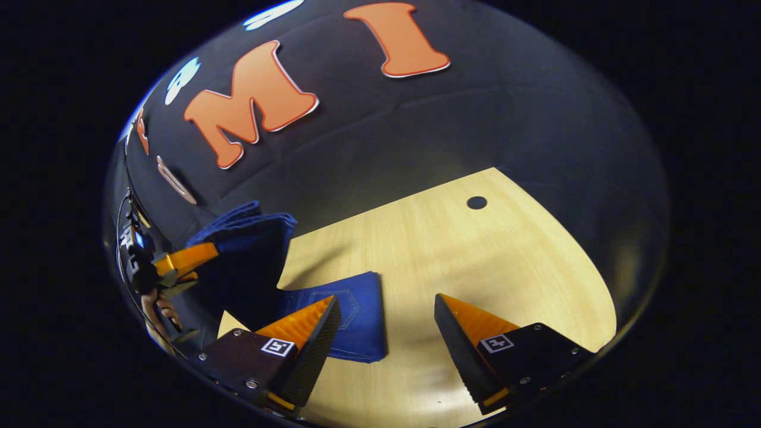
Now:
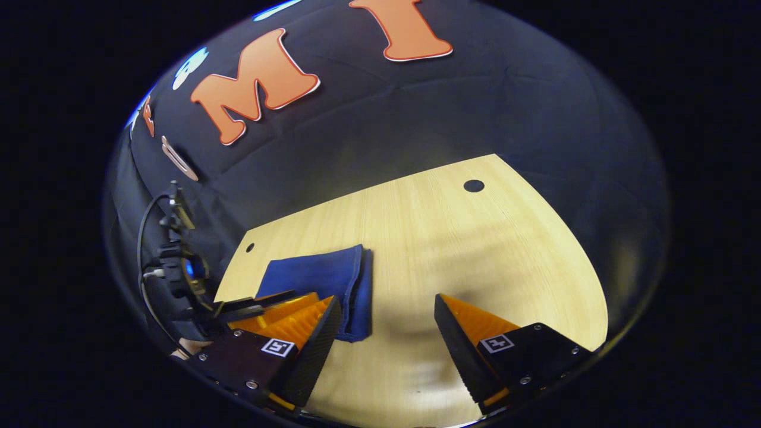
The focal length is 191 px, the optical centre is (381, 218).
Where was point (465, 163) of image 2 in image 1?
[466, 179]
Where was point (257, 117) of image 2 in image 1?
[254, 140]
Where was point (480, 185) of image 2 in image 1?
[483, 202]
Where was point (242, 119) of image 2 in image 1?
[239, 142]
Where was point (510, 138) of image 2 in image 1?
[510, 150]
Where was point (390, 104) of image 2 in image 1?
[390, 124]
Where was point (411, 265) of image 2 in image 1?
[424, 287]
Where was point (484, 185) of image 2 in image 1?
[487, 201]
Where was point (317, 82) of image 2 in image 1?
[316, 102]
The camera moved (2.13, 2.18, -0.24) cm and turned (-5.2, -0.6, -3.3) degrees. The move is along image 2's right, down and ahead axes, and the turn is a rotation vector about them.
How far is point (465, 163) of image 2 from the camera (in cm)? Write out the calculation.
In image 1: (466, 179)
Lens distortion: too large to triangulate
Depth ≈ 51.6 cm
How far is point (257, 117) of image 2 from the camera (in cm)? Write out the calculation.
In image 1: (254, 140)
Lens distortion: too large to triangulate
Depth ≈ 37.0 cm
